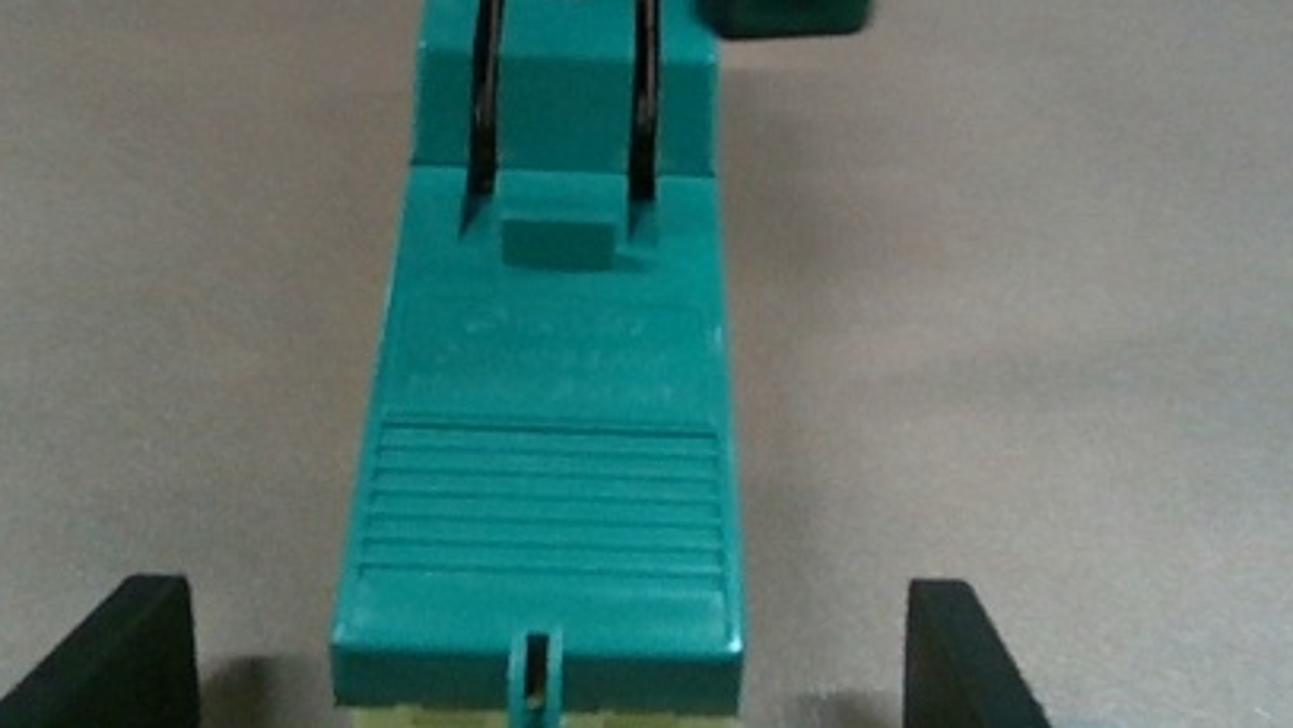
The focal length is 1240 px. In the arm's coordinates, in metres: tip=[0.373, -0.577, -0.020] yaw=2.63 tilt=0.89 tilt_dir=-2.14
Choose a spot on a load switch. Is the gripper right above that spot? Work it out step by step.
Load switch: at (551, 367)
Spot straight below the gripper: (552, 651)
Offset right in the image ~ -0.001 m
Offset up in the image ~ 0.018 m
Image right, in the arm's axes = (cos(yaw), sin(yaw)) = (cos(2.63), sin(2.63)) = (-0.872, 0.490)
Image up, in the arm's axes = (-sin(yaw), cos(yaw)) = (-0.490, -0.872)
Move = offset right * image right + offset up * image up = -0.001 * (-0.872, 0.490) + 0.018 * (-0.490, -0.872) = (-0.008, -0.016) m
New position = tip + move = (0.373, -0.577) + (-0.008, -0.016) = (0.365, -0.593) m
Distance to move = sqrt((-0.008)**2 + (-0.016)**2) = 0.018 m
Lined up (within 0.02 m)? 0.018 < 0.02, so yes
